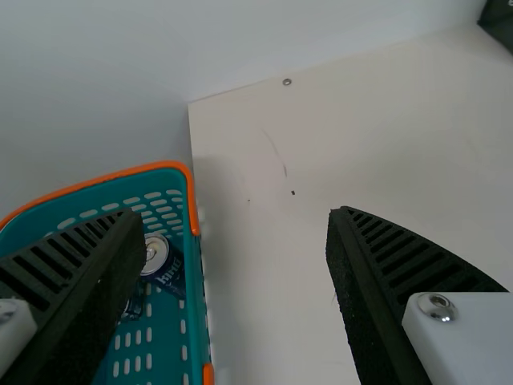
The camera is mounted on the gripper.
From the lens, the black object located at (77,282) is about 7.9 centimeters away.
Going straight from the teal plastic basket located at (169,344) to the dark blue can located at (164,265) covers 17.4 centimeters.
